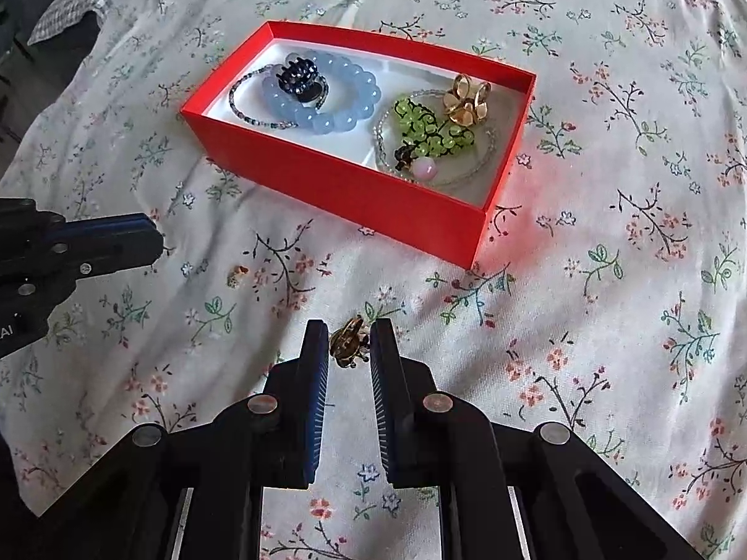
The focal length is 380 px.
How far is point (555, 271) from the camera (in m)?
0.168
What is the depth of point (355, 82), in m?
0.205
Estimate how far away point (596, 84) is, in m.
0.209
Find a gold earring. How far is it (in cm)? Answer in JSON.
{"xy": [349, 346], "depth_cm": 18.1}
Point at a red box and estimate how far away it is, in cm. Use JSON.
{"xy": [349, 194], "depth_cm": 18.0}
